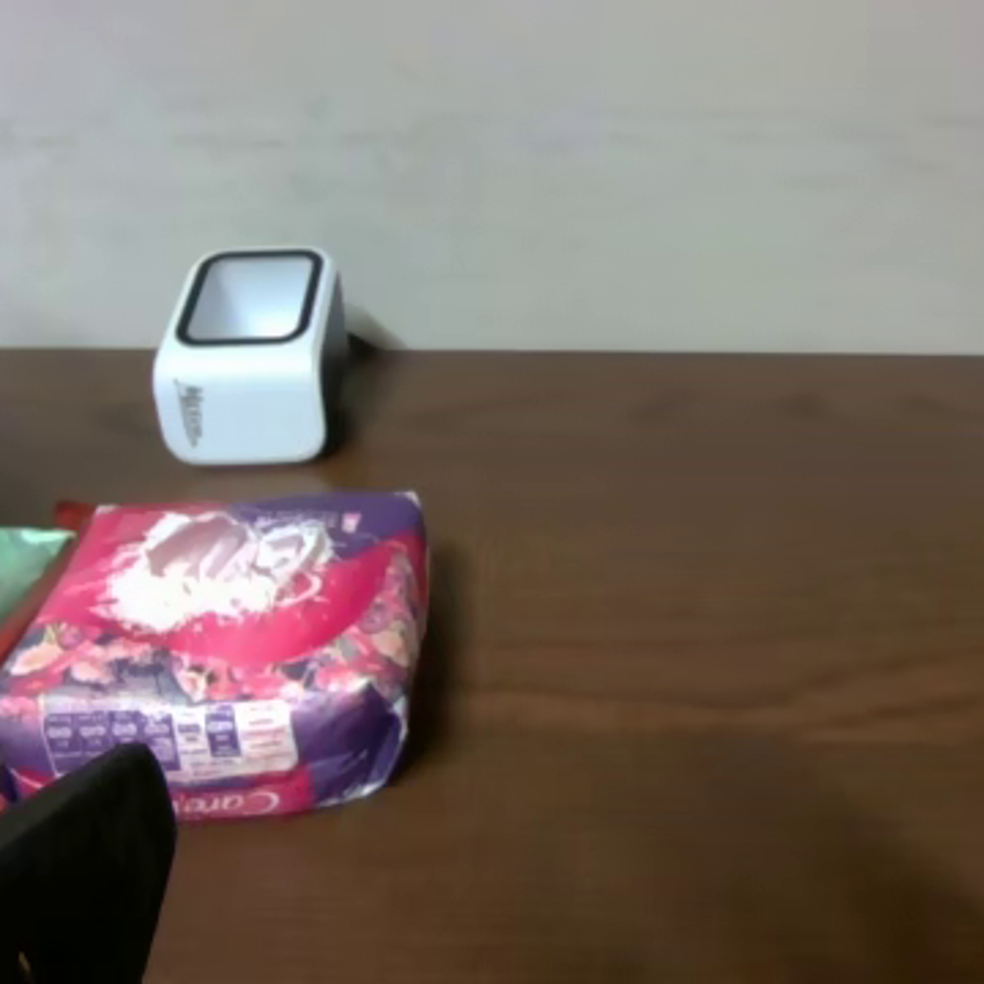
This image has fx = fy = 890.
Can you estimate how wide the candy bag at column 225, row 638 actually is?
Close to 12.4 cm.
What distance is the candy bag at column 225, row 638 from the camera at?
Close to 27.5 cm.
